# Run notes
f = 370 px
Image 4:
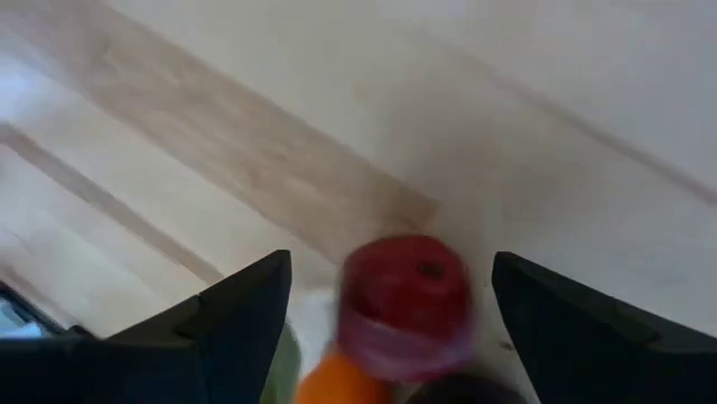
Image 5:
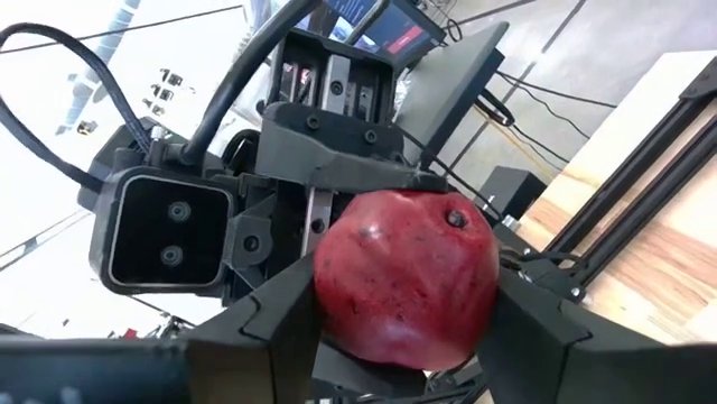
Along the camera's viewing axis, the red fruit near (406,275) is 7.7 cm out.
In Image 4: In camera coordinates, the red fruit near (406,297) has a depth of 10.9 cm.
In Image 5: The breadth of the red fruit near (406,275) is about 4.2 cm.
